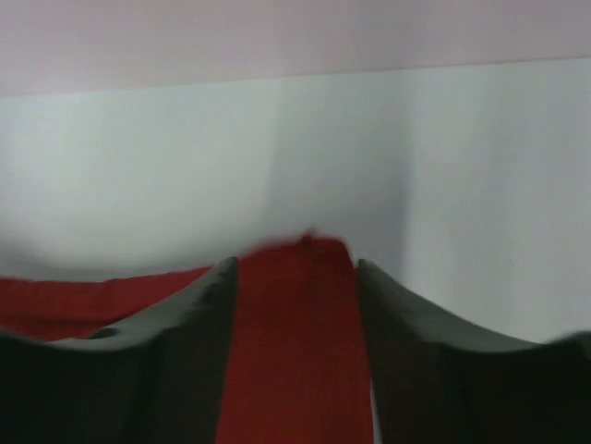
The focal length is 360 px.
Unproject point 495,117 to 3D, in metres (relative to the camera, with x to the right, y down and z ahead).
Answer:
(0.158, -0.086, 0.291)

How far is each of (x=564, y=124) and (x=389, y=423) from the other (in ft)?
0.930

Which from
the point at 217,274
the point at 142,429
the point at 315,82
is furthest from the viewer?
the point at 315,82

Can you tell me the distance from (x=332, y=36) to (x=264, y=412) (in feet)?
0.985

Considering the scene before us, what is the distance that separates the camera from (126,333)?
74 mm

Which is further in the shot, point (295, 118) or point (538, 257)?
point (295, 118)

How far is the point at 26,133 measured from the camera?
0.450 m

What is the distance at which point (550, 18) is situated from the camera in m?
0.226

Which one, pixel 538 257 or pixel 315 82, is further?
pixel 315 82

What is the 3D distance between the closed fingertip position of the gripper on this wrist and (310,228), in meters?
0.174

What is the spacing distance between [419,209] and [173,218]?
23.9 centimetres

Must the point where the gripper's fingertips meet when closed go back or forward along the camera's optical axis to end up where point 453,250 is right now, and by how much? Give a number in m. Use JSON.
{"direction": "forward", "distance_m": 0.136}

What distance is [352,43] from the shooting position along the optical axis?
0.267 meters

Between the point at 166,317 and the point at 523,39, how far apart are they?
28.7 centimetres

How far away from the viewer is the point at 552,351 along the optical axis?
4.0cm

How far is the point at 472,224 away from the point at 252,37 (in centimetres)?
22.1

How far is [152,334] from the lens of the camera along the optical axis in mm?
73

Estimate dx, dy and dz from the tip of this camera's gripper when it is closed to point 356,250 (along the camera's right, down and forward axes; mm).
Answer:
(49, 5, 159)

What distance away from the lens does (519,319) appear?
263mm

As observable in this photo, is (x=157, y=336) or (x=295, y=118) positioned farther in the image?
(x=295, y=118)

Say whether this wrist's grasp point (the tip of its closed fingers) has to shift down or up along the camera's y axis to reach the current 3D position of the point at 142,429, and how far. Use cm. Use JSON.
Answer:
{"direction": "down", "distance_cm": 2.2}

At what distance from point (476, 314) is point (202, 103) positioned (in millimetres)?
316

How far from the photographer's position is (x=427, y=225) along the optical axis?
11.61 inches

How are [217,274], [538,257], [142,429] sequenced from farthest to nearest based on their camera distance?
[538,257] > [217,274] > [142,429]

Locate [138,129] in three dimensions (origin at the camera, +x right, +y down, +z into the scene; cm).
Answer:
(-18.0, -10.5, 39.9)

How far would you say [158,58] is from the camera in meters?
0.308

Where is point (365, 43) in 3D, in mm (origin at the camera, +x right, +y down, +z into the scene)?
(48, -133, 266)
